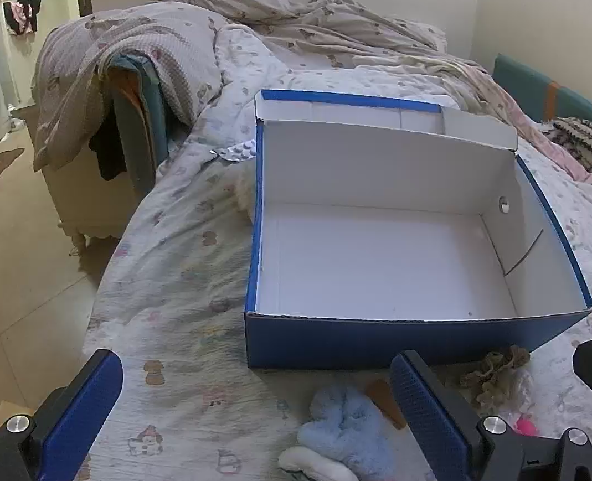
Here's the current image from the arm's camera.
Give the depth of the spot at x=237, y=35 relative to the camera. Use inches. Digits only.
39.0

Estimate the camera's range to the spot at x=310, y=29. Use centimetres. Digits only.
132.6

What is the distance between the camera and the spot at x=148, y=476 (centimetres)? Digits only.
20.3

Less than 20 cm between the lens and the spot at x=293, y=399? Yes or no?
no

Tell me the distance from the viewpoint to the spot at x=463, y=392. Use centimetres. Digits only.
29.2

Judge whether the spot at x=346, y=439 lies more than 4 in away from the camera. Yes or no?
yes

